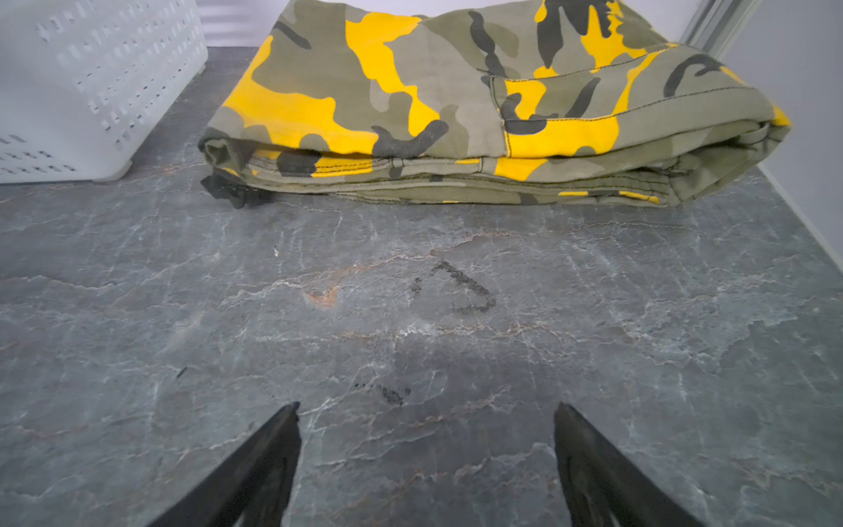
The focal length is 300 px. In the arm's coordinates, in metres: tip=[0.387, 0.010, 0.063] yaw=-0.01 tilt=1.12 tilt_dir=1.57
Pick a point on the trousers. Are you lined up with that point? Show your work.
Trousers: pixel (479, 104)
Where the gripper would land, going straight down: (425, 444)
Gap right in the image ≈ 0.042 m
Gap up in the image ≈ 0.192 m
Image right, in the arm's axes = (cos(yaw), sin(yaw)) = (cos(-0.01), sin(-0.01)) = (1.000, -0.010)
Image up, in the arm's axes = (-sin(yaw), cos(yaw)) = (0.010, 1.000)
Move = gap right × image right + gap up × image up = 0.042 × (1.000, -0.010) + 0.192 × (0.010, 1.000) = (0.044, 0.192) m
Goal = tip + move = (0.387, 0.010) + (0.044, 0.192) = (0.431, 0.202) m
Length of the move = √(0.044² + 0.192²) = 0.197 m
Lined up (within 0.02 m)? 0.197 ≥ 0.02, so no
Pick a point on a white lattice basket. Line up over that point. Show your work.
White lattice basket: pixel (91, 68)
Where the gripper would land, going straight down: (425, 444)
Gap right in the image ≈ -0.214 m
Gap up in the image ≈ 0.191 m
Image right, in the arm's axes = (cos(yaw), sin(yaw)) = (cos(-0.01), sin(-0.01)) = (1.000, -0.010)
Image up, in the arm's axes = (-sin(yaw), cos(yaw)) = (0.010, 1.000)
Move = gap right × image right + gap up × image up = -0.214 × (1.000, -0.010) + 0.191 × (0.010, 1.000) = (-0.212, 0.193) m
Goal = tip + move = (0.387, 0.010) + (-0.212, 0.193) = (0.175, 0.203) m
Length of the move = √((-0.212)² + 0.193²) = 0.287 m
Lined up to begin with (within 0.02 m)? 0.287 ≥ 0.02, so no
